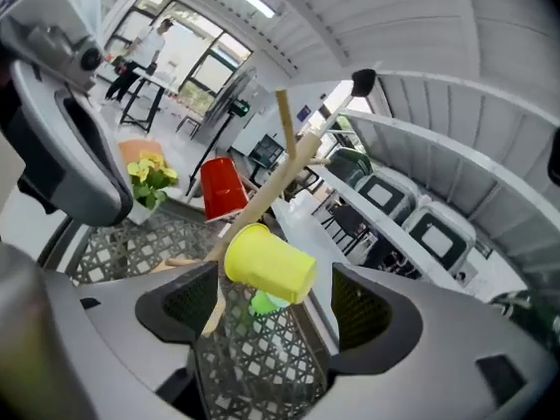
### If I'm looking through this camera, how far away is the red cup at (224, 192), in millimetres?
179

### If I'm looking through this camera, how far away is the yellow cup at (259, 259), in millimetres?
130

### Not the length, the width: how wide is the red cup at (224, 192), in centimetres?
4.9

